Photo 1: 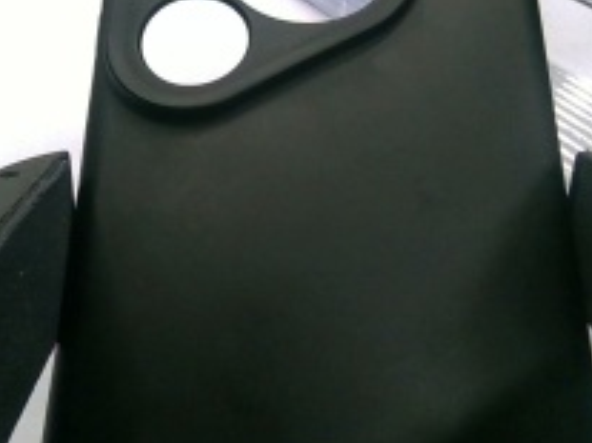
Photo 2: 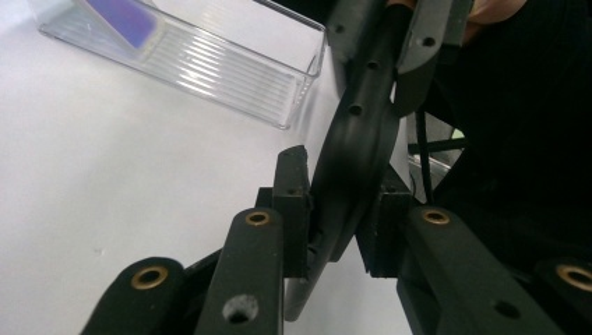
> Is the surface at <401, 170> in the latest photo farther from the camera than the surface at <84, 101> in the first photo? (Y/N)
Y
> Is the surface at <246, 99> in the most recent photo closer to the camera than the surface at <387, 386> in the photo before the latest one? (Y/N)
N
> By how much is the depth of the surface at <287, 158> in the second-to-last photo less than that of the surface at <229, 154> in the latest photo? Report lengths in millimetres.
183 millimeters
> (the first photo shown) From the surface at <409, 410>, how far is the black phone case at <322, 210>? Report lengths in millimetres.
about 30 millimeters
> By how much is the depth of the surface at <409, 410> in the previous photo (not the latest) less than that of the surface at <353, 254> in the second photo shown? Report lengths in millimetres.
180 millimeters
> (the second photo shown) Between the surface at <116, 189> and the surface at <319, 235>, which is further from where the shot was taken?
the surface at <116, 189>
